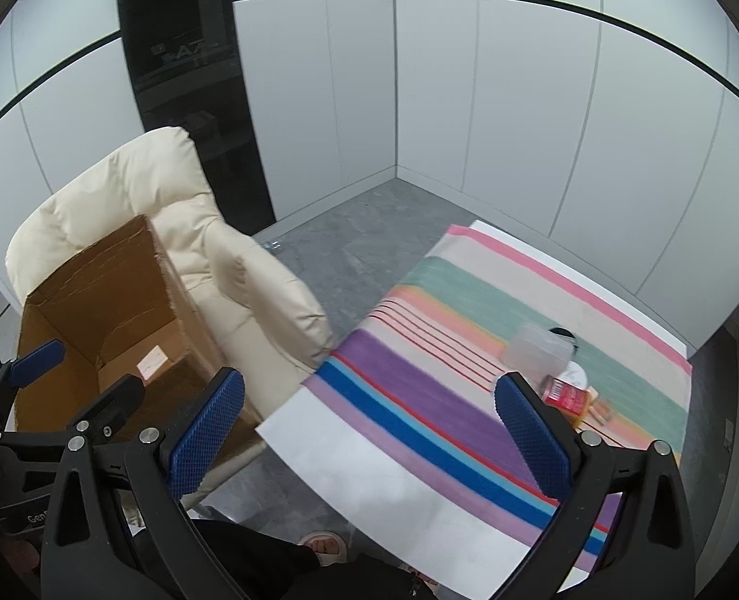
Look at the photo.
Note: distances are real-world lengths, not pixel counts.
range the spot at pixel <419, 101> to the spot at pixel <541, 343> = 130 cm
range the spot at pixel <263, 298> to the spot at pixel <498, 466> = 38 cm
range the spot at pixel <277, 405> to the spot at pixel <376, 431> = 16 cm
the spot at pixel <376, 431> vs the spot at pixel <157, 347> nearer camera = The spot at pixel <376, 431>
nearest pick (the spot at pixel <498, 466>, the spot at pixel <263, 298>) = The spot at pixel <498, 466>
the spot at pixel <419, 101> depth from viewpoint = 117 cm
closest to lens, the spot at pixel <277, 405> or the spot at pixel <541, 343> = The spot at pixel <541, 343>
